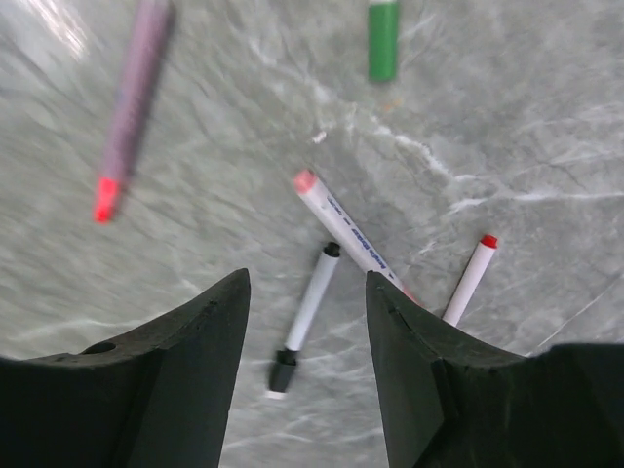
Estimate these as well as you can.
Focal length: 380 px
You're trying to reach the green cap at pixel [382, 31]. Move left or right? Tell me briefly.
The green cap at pixel [382, 31]? right.
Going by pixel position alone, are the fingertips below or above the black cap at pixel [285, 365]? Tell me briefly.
The fingertips appear above the black cap at pixel [285, 365] in the image.
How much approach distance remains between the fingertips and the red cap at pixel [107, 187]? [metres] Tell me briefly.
Around 0.046 m forward.
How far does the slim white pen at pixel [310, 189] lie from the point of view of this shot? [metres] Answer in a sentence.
It's roughly 0.186 m from the lens.
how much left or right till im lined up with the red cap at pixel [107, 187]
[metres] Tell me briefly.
About 0.092 m left, I think.
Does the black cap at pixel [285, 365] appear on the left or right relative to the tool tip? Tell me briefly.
Looks like left.
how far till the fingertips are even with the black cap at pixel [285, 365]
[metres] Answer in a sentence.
The black cap at pixel [285, 365] is 0.005 m ahead.
